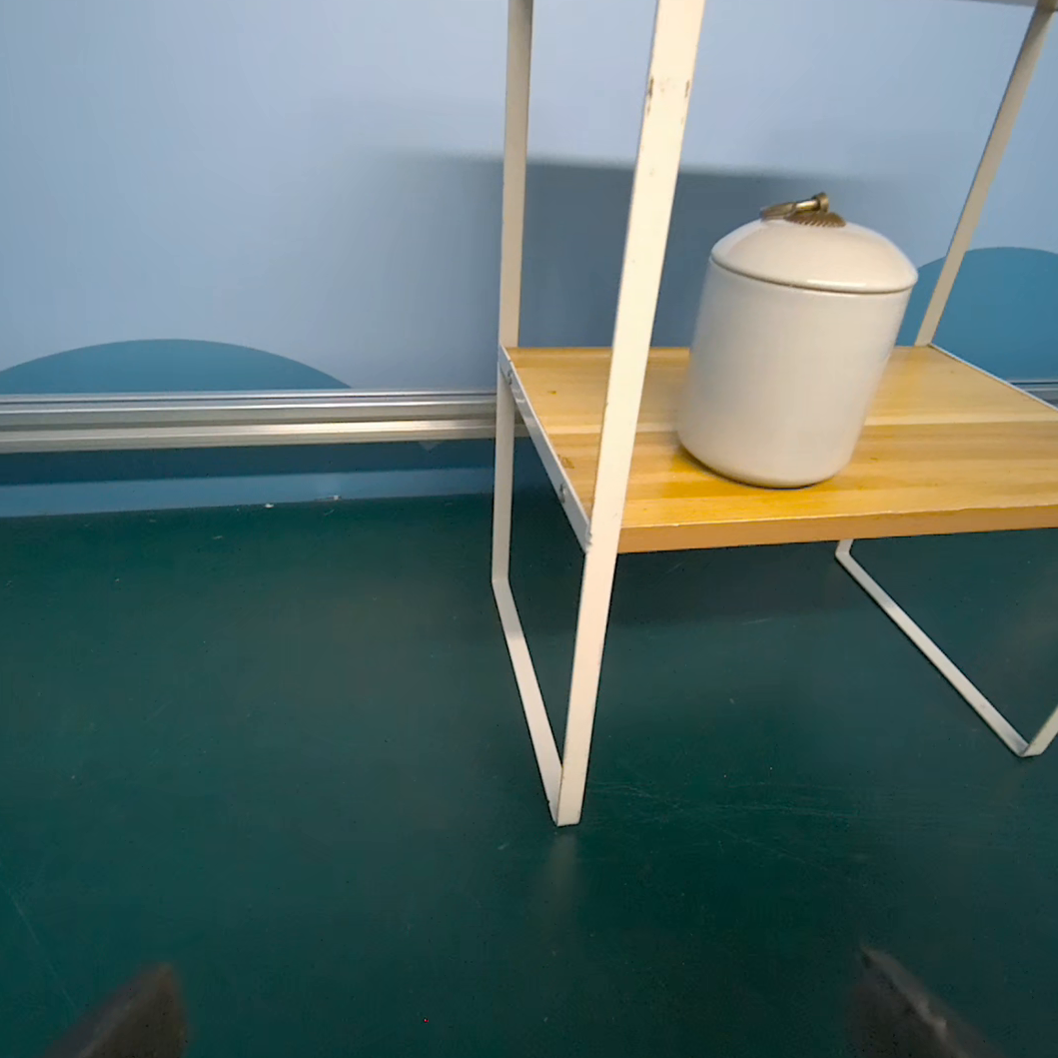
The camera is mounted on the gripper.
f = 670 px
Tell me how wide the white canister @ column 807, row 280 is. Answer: 7.0 centimetres.
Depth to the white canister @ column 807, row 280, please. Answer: 22.7 centimetres.
